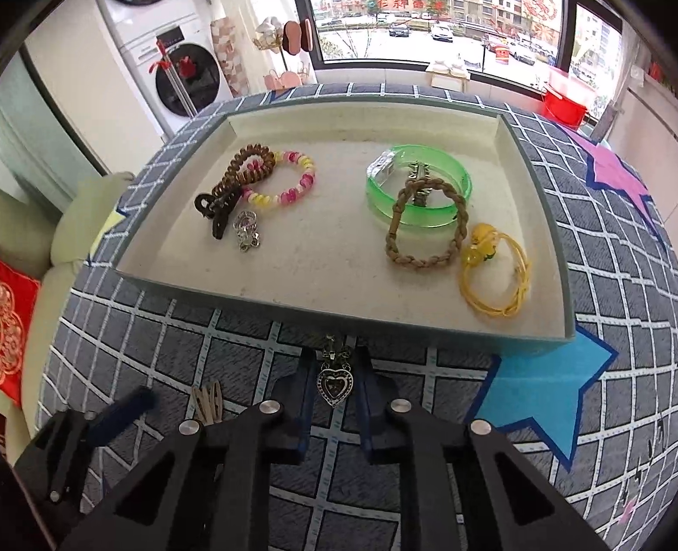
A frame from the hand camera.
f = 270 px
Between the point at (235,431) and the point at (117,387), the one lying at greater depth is the point at (117,387).
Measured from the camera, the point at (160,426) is 12.0 cm away.
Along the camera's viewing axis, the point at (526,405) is 10.3 cm out.
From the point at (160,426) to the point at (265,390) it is 8.2 cm.
